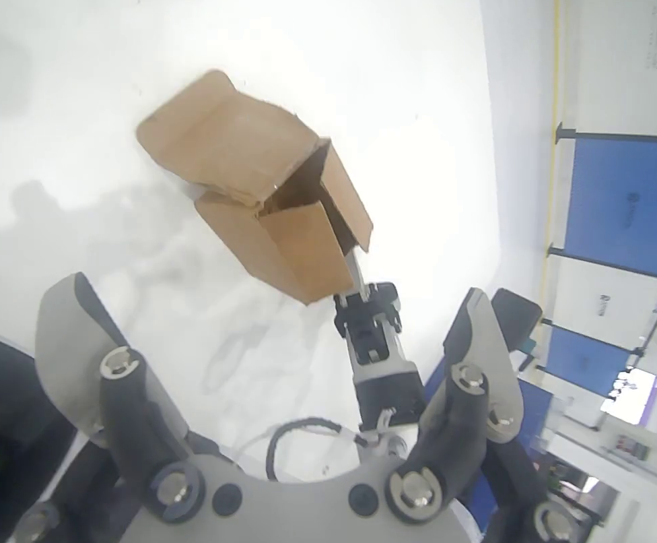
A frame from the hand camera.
Roughly how far is the spot at 571,450 from the spot at 252,374 in the actual scene? (Unit: cm) A rough figure will do. Spell it out.
six hundred twenty-one centimetres
Where along the depth axis is the spot at 571,450, counting from the camera? (Unit: cm) A rough figure will do. Spell it out.
four hundred seventy centimetres
Tell me how far into the scene the spot at 355,336 sits, measured from the camera. (Unit: cm) A rough figure will do. Spell it out.
twenty-six centimetres
Is the spot at 548,327 farther from the camera than the spot at 252,374, or is it the other way around?
the spot at 548,327
From the camera's point of view, is the spot at 360,164 or the spot at 240,310 farther away?
the spot at 360,164
Distance of the spot at 12,209 relative to the spot at 360,164? (Unit: cm) A rough figure will do. Spell it out.
twenty-nine centimetres
From the camera's point of view, is the spot at 12,209 more than 10 centimetres away? True or false?
true
